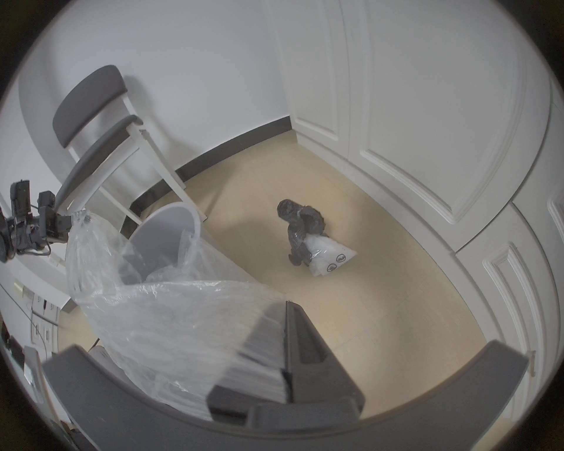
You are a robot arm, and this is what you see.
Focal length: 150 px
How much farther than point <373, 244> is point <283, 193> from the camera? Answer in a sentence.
The additional distance from the camera to point <283, 193>, beyond point <373, 244>, is 7.2 inches.
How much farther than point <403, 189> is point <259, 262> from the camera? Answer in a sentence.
The additional distance from the camera to point <259, 262>, beyond point <403, 189>, is 4.7 inches.
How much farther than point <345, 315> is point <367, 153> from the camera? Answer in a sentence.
The additional distance from the camera to point <367, 153>, beyond point <345, 315>, is 2.6 inches.
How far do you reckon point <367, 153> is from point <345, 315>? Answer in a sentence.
distance from point <367, 153> to point <345, 315> is roughly 16.2 inches
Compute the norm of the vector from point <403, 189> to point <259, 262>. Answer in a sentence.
The real-world distance between point <403, 189> and point <259, 262> is approximately 16.3 inches.
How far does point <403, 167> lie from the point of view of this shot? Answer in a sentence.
From the viewpoint of this photo, point <403, 167> is 10.6 inches away.
